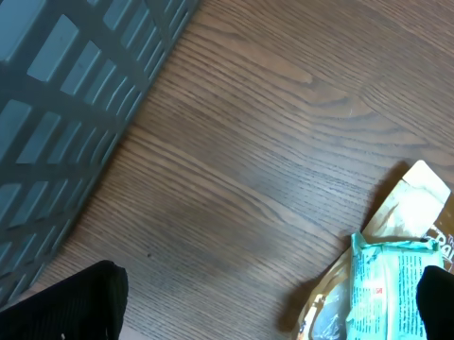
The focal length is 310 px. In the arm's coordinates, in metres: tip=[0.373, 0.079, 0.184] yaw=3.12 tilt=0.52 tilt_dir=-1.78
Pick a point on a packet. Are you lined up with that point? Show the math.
Packet: pixel (421, 212)
Spot straight below the gripper: (247, 217)
Offset right in the picture ≈ 0.150 m
Offset up in the picture ≈ 0.007 m
Picture right, in the arm's axes = (cos(yaw), sin(yaw)) = (cos(3.12), sin(3.12)) = (-1.000, 0.022)
Picture up, in the arm's axes = (-sin(yaw), cos(yaw)) = (-0.022, -1.000)
Move = offset right × picture right + offset up × picture up = 0.150 × (-1.000, 0.022) + 0.007 × (-0.022, -1.000) = (-0.150, -0.004) m
Goal = tip + move = (0.373, 0.079) + (-0.150, -0.004) = (0.223, 0.075) m
Distance to move = √((-0.150)² + (-0.004)²) = 0.150 m
Lined up (within 0.02 m)? 0.150 ≥ 0.02, so no
